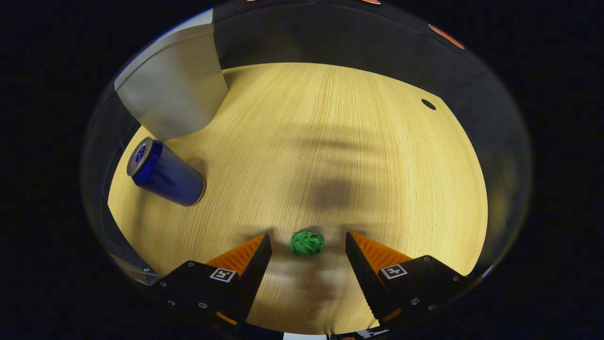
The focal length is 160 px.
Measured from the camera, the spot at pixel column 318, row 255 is 13.6 cm away.
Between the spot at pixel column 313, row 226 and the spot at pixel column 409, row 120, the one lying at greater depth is the spot at pixel column 409, row 120.
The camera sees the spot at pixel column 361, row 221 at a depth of 14.9 cm.
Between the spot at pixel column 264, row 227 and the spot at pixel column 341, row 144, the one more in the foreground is the spot at pixel column 264, row 227.
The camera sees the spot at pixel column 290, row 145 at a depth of 19.4 cm.
